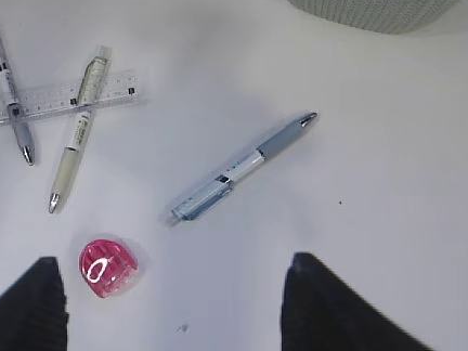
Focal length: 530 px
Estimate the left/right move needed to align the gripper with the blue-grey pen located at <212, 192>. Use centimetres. 3.8 centimeters to the right
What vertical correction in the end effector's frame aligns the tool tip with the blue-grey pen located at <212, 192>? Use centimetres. 12.2 centimeters down
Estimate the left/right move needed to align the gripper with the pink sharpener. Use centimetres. 4.4 centimeters to the left
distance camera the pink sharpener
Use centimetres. 40.2 centimeters
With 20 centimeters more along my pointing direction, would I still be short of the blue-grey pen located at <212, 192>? yes
